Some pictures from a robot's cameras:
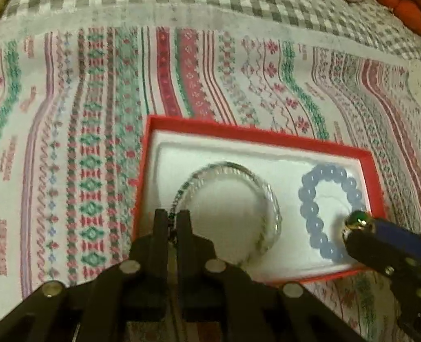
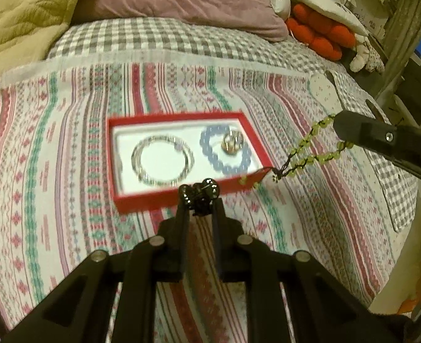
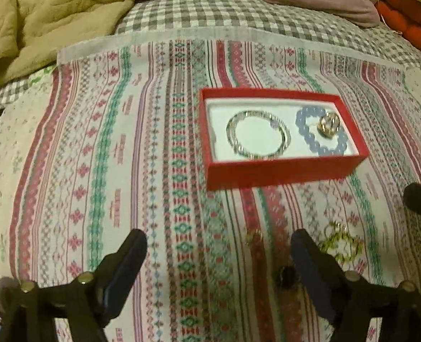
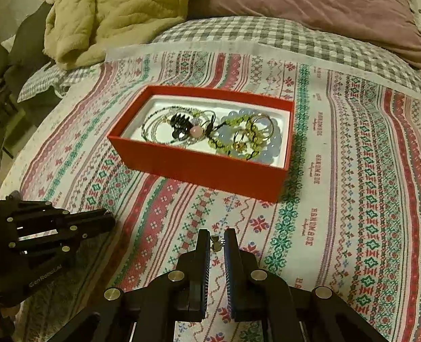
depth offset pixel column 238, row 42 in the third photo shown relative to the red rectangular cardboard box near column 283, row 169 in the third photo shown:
13.0 centimeters
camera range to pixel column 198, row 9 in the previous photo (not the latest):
36.2 centimeters
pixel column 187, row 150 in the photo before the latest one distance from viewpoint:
24.5 centimeters
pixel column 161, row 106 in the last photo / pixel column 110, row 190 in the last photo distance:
11.7 centimeters
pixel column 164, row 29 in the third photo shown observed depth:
31.9 centimeters
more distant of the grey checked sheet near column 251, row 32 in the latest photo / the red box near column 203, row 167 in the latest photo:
the grey checked sheet
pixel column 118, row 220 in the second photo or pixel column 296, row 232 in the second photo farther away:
pixel column 296, row 232 in the second photo
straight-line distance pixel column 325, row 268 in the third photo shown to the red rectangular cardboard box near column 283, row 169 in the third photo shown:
13.4 centimeters
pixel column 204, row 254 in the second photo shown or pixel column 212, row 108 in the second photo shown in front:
pixel column 204, row 254 in the second photo shown
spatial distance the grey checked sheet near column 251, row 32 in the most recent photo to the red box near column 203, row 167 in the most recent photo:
34.6 centimeters
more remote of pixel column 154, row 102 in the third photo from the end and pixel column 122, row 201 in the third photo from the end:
pixel column 154, row 102 in the third photo from the end
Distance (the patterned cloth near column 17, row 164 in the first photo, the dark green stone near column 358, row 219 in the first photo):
24.1 centimeters
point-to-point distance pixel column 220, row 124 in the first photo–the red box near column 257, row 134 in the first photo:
2.6 centimeters
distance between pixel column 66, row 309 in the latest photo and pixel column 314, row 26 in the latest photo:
74.6 centimeters
